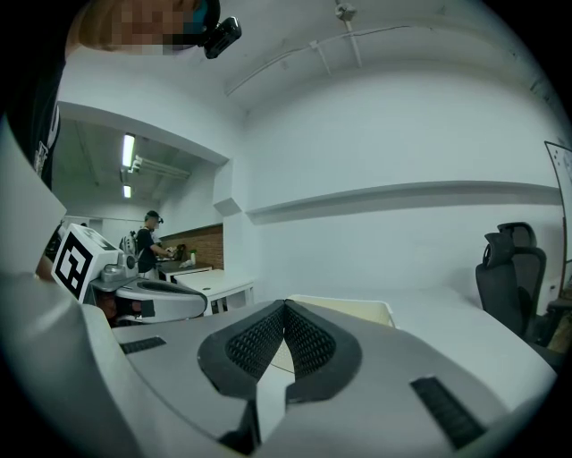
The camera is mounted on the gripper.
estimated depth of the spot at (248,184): 1483 millimeters
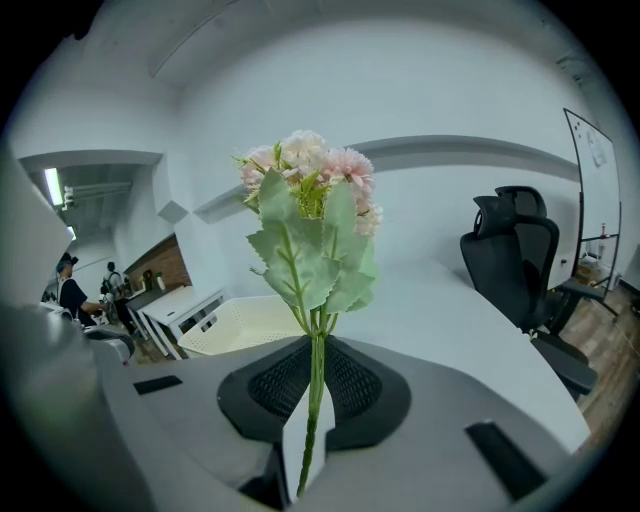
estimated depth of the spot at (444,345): 287 millimeters
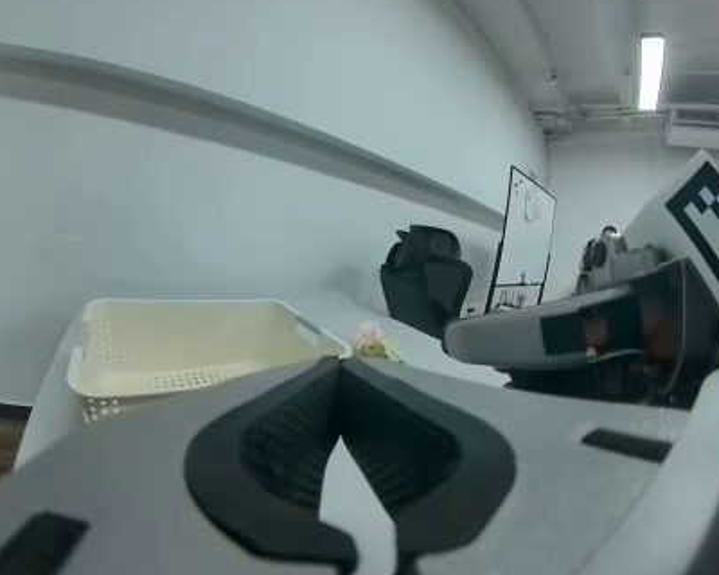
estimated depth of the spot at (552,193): 3877 millimeters
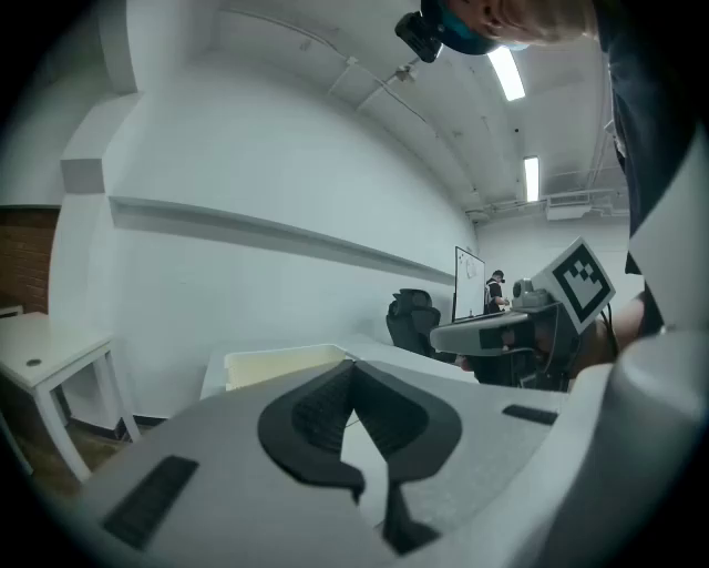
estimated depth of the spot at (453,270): 2736 millimeters
